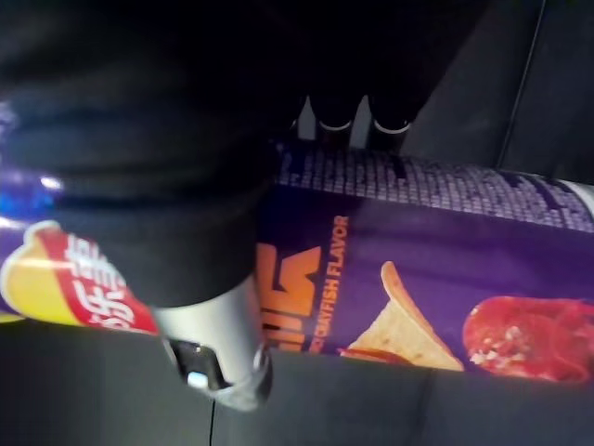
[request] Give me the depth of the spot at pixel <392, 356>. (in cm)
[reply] about 8.7cm
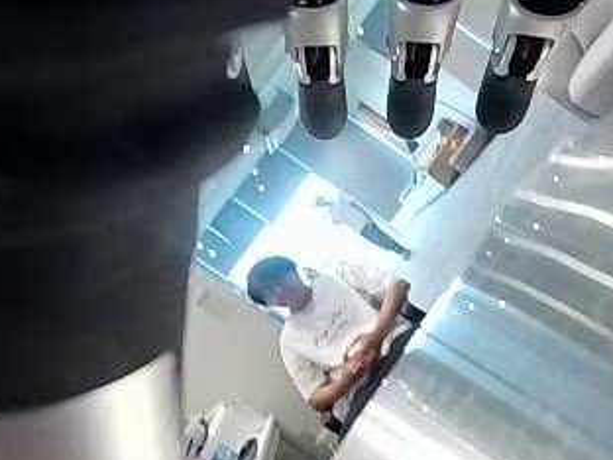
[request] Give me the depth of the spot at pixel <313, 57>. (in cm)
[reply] about 17.0cm
